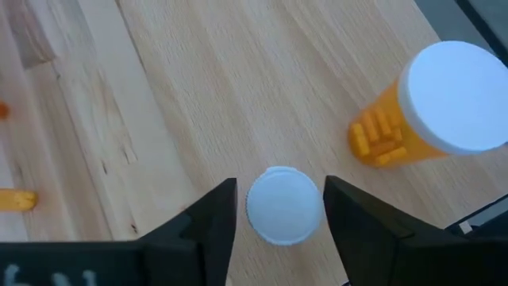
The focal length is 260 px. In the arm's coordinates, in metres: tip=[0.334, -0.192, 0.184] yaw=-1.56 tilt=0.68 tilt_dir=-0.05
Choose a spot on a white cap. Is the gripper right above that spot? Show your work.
White cap: pixel (285, 206)
Where the gripper would land: (283, 188)
Gap right in the picture ≈ -0.002 m
Gap up in the picture ≈ -0.009 m
Picture right, in the arm's axes = (cos(yaw), sin(yaw)) = (cos(-1.56), sin(-1.56)) = (0.011, -1.000)
Picture up, in the arm's axes = (-sin(yaw), cos(yaw)) = (1.000, 0.011)
Move = gap right × picture right + gap up × picture up = -0.002 × (0.011, -1.000) + (-0.009) × (1.000, 0.011) = (-0.009, 0.002) m
Goal = tip + move = (0.334, -0.192) + (-0.009, 0.002) = (0.325, -0.190) m
Distance to move = √((-0.009)² + 0.002²) = 0.009 m
Lined up (within 0.02 m)? 0.009 < 0.02, so yes
